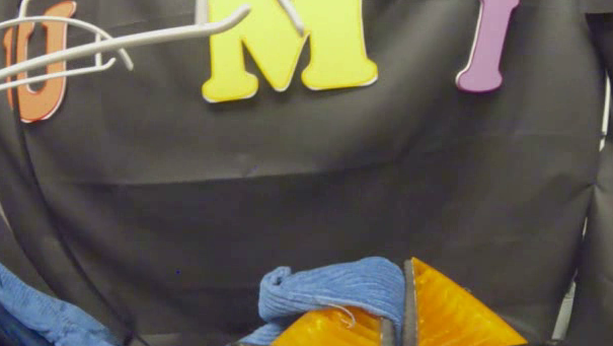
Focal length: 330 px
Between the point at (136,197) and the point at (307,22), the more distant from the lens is the point at (136,197).
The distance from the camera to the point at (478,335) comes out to 7 cm.
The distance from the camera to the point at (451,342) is 8 cm.
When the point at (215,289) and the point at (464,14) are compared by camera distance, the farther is the point at (215,289).
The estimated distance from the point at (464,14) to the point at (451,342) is 65 cm.
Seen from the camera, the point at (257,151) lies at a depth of 65 cm.
